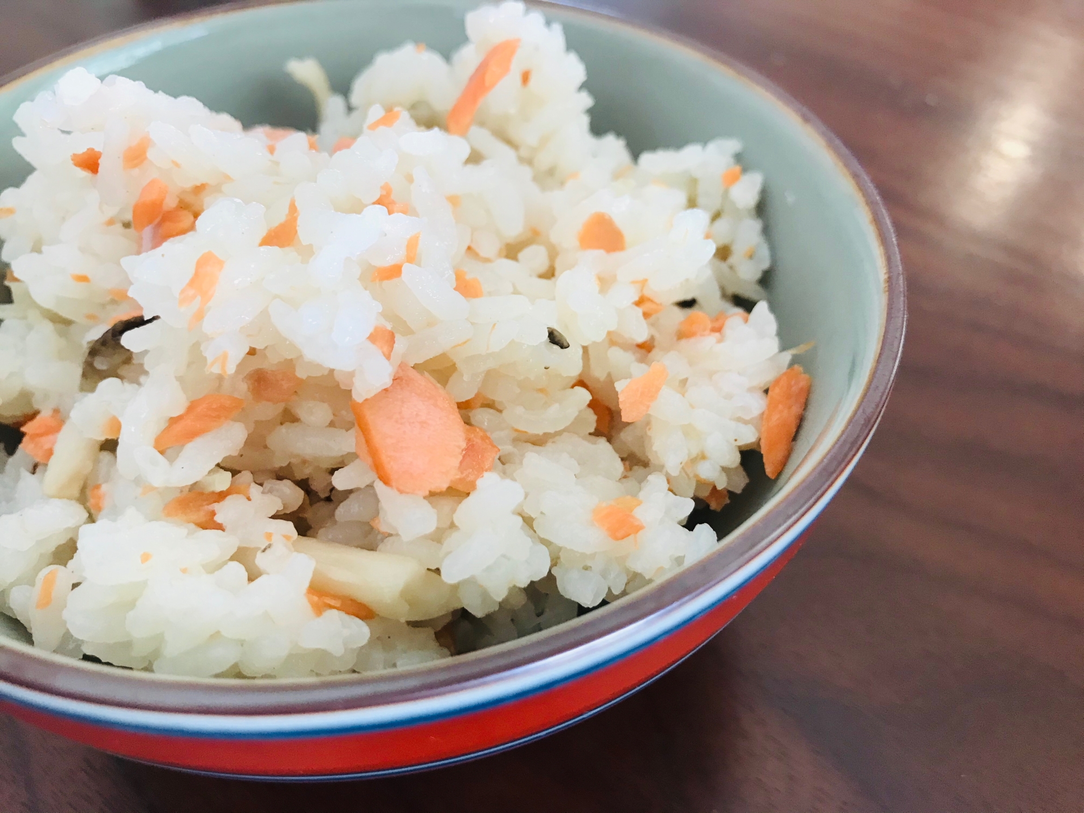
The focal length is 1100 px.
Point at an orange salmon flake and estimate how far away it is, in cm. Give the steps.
Pixel: (782, 417)
Endpoints: (768, 476), (795, 364)
Apparent span = √((795 - 768)² + (476 - 364)²) = 115 px
True span ≈ 1.6 cm
Distance from the camera = focal length × true span / apparent span = 1100 × 1.6 / 115 = 15.3 cm
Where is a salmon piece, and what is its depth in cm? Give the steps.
Pixel: (411, 433)
Endpoints: (391, 380), (433, 491)
Apparent span = √((433 - 391)² + (491 - 380)²) = 119 px
True span ≈ 1.4 cm
Distance from the camera = focal length × true span / apparent span = 1100 × 1.4 / 119 = 12.9 cm
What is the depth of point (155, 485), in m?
0.133
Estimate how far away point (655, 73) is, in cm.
19.1
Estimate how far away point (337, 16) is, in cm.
20.2
